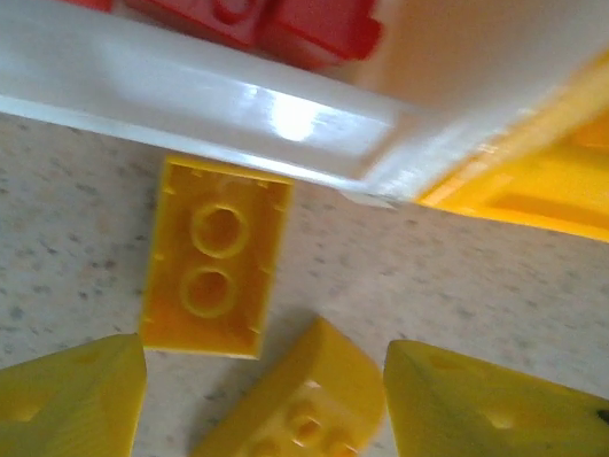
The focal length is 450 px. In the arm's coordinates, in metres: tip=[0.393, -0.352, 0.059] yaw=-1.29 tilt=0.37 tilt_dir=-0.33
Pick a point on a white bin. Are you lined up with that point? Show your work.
White bin: at (178, 84)
Where the gripper would land: (246, 318)
Gap right in the image ≈ -0.016 m
Gap up in the image ≈ 0.056 m
Image right, in the arm's axes = (cos(yaw), sin(yaw)) = (cos(-1.29), sin(-1.29)) = (0.277, -0.961)
Image up, in the arm's axes = (-sin(yaw), cos(yaw)) = (0.961, 0.277)
Move = gap right × image right + gap up × image up = -0.016 × (0.277, -0.961) + 0.056 × (0.961, 0.277) = (0.049, 0.031) m
Goal = tip + move = (0.393, -0.352) + (0.049, 0.031) = (0.442, -0.321) m
Distance to move = √(0.049² + 0.031²) = 0.058 m
Lined up (within 0.02 m)? 0.058 ≥ 0.02, so no
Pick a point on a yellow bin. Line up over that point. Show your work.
Yellow bin: at (545, 181)
Where the gripper would land: (246, 318)
Gap right in the image ≈ 0.067 m
Gap up in the image ≈ 0.036 m
Image right, in the arm's axes = (cos(yaw), sin(yaw)) = (cos(-1.29), sin(-1.29)) = (0.277, -0.961)
Image up, in the arm's axes = (-sin(yaw), cos(yaw)) = (0.961, 0.277)
Move = gap right × image right + gap up × image up = 0.067 × (0.277, -0.961) + 0.036 × (0.961, 0.277) = (0.053, -0.054) m
Goal = tip + move = (0.393, -0.352) + (0.053, -0.054) = (0.446, -0.406) m
Distance to move = √(0.053² + (-0.054)²) = 0.076 m
Already lined up (within 0.02 m)? 0.076 ≥ 0.02, so no
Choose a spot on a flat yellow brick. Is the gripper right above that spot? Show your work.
Flat yellow brick: at (216, 271)
Where the gripper would land: (246, 318)
Gap right in the image ≈ -0.008 m
Gap up in the image ≈ 0.013 m
Image right, in the arm's axes = (cos(yaw), sin(yaw)) = (cos(-1.29), sin(-1.29)) = (0.277, -0.961)
Image up, in the arm's axes = (-sin(yaw), cos(yaw)) = (0.961, 0.277)
Move = gap right × image right + gap up × image up = -0.008 × (0.277, -0.961) + 0.013 × (0.961, 0.277) = (0.010, 0.011) m
Goal = tip + move = (0.393, -0.352) + (0.010, 0.011) = (0.403, -0.341) m
Distance to move = √(0.010² + 0.011²) = 0.015 m
Lined up (within 0.02 m)? 0.015 < 0.02, so yes
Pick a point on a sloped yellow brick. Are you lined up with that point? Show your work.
Sloped yellow brick: at (293, 417)
Where the gripper would land: (246, 318)
Gap right in the image ≈ 0.014 m
Gap up in the image ≈ -0.032 m
Image right, in the arm's axes = (cos(yaw), sin(yaw)) = (cos(-1.29), sin(-1.29)) = (0.277, -0.961)
Image up, in the arm's axes = (-sin(yaw), cos(yaw)) = (0.961, 0.277)
Move = gap right × image right + gap up × image up = 0.014 × (0.277, -0.961) + (-0.032) × (0.961, 0.277) = (-0.027, -0.022) m
Goal = tip + move = (0.393, -0.352) + (-0.027, -0.022) = (0.366, -0.374) m
Distance to move = √((-0.027)² + (-0.022)²) = 0.035 m
Lined up (within 0.02 m)? 0.035 ≥ 0.02, so no
